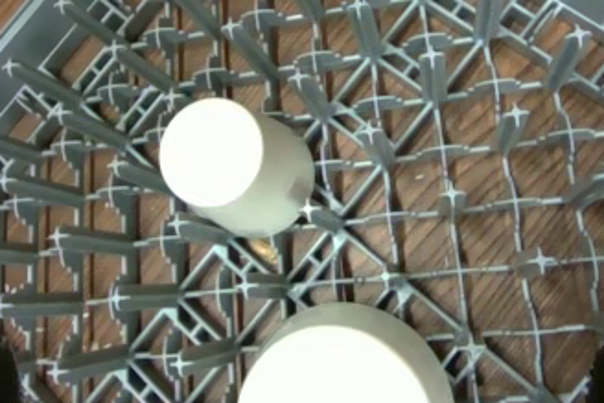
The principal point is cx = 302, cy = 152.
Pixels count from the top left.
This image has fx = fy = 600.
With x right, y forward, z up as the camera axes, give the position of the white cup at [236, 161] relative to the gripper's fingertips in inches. [-1.3, 8.2, 1.2]
